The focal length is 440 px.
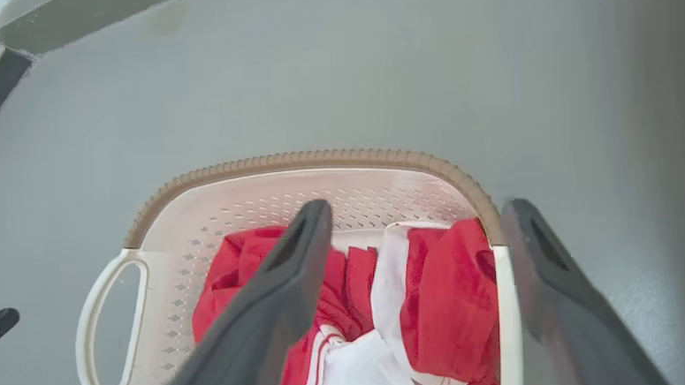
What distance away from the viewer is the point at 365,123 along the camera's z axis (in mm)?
436

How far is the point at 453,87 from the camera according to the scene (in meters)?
0.396

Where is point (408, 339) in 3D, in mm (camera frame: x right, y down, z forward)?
(47, 103, 301)

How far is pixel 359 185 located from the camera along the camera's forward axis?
30.4 centimetres

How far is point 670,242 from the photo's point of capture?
279mm

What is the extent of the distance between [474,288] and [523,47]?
231mm

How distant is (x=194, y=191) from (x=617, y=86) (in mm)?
346

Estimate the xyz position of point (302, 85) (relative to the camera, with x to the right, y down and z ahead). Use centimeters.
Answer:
(-4.3, -12.0, 49.0)

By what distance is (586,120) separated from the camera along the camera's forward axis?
327mm

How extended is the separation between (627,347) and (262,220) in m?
0.336

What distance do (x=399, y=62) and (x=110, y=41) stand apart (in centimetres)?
50.9

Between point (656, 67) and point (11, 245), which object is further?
point (11, 245)

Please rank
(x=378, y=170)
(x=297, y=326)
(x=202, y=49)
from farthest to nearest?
(x=202, y=49) → (x=378, y=170) → (x=297, y=326)

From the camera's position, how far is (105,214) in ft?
1.979

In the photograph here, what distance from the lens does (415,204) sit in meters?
0.307

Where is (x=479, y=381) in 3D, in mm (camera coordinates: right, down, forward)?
(94, 130, 289)

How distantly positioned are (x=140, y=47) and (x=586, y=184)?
634 millimetres

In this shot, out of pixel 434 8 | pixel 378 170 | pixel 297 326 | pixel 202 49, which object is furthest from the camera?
pixel 202 49

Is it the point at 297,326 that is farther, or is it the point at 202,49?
the point at 202,49

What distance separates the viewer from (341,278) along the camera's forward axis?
1.165 feet

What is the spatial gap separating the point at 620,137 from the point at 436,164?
0.591 ft

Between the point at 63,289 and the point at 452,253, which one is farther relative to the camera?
the point at 63,289

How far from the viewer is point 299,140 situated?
473 mm
